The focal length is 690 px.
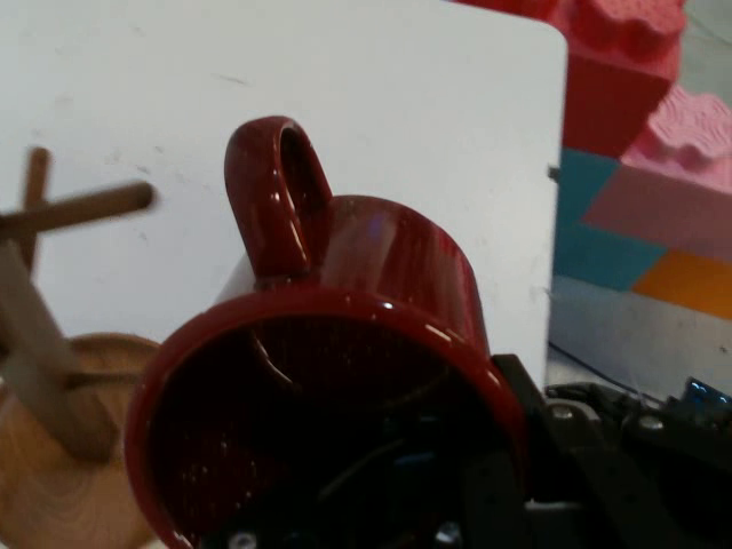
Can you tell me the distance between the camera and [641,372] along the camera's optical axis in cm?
122.2

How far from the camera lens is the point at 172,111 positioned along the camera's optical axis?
59.4cm

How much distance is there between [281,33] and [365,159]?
0.161m

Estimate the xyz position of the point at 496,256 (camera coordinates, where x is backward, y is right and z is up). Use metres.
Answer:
(-0.565, 0.106, 0.014)

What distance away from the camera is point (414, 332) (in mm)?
132

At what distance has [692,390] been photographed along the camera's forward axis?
934 millimetres

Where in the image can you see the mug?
(343, 379)

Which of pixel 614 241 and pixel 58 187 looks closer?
pixel 58 187

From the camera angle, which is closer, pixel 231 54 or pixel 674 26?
pixel 231 54

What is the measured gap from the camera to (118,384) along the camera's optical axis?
0.330 metres

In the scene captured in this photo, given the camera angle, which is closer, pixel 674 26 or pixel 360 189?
pixel 360 189

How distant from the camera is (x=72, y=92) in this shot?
1.940 feet

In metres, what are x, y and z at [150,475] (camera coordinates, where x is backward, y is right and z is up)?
(-0.153, -0.048, -0.044)

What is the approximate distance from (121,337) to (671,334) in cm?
107.1

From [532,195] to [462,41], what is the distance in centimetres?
18.4

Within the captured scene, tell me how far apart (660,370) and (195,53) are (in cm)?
97.4

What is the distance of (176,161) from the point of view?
0.571 meters

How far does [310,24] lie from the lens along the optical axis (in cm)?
66.4
